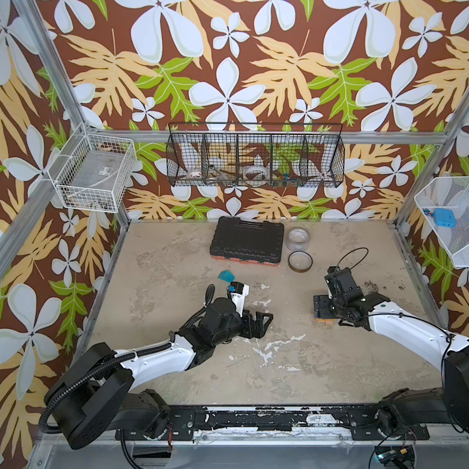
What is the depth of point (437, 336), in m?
0.50
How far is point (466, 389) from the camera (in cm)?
42.3
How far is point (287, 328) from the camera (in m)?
0.93
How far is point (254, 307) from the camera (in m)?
0.98
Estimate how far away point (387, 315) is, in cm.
58.1
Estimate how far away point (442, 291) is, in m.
1.00
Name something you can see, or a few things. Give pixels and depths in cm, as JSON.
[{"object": "teal block", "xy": [225, 275], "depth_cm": 103.1}, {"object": "clear tape roll", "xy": [298, 238], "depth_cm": 116.4}, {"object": "black tool case", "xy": [258, 243], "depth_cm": 108.7}, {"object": "brown tape roll", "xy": [299, 261], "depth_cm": 109.3}, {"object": "blue object in basket", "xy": [443, 217], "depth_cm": 87.3}]
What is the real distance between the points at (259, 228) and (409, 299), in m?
0.59
